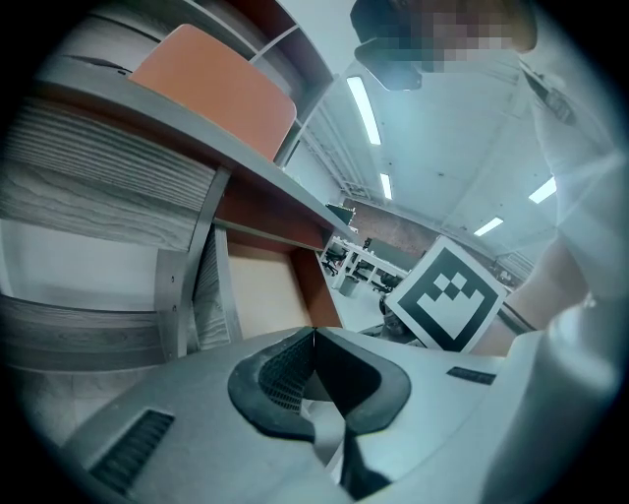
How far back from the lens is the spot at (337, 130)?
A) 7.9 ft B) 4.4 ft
A
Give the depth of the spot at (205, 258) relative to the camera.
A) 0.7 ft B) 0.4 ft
B
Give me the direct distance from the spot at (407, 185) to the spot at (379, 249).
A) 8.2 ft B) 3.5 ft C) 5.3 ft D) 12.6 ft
A
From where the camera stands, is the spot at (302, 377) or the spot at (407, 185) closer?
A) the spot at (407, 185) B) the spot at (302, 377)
B
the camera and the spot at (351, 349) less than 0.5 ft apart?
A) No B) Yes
B
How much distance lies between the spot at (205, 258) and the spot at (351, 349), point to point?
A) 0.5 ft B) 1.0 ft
A
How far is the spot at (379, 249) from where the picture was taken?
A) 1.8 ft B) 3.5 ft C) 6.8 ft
C
